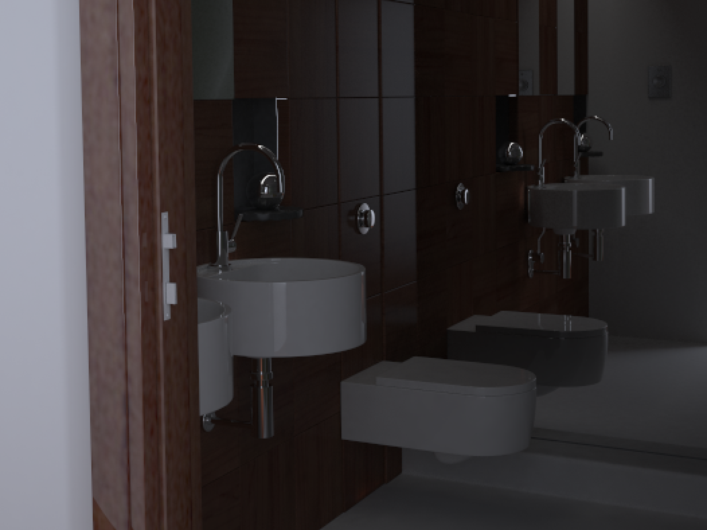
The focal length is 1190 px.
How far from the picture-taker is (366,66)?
3.75 m

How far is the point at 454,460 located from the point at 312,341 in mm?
1186

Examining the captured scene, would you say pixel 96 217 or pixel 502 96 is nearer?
pixel 96 217

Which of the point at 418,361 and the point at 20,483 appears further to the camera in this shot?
the point at 418,361

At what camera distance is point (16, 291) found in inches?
63.4

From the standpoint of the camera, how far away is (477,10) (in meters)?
3.99

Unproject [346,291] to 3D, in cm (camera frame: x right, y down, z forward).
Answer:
(-2, 6, 270)

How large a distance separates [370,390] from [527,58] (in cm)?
121

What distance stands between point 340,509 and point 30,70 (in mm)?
2424

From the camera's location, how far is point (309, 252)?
345 centimetres

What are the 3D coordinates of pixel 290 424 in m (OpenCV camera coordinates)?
(-0.18, 0.45, 3.39)

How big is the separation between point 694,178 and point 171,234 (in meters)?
2.64

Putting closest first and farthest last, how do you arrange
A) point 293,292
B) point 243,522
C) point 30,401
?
point 30,401, point 293,292, point 243,522

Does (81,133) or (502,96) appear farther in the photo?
(502,96)

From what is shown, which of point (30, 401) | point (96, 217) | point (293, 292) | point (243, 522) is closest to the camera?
point (96, 217)

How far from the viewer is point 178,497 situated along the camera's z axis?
1552mm

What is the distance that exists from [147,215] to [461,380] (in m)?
2.24

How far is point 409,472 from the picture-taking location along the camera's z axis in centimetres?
414

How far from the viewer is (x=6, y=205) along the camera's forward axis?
1.60 m

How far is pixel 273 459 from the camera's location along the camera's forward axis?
3.30 metres

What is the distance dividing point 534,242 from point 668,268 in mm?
425

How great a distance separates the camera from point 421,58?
410 cm

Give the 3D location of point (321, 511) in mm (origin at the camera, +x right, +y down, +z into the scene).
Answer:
(-98, 727, 3604)
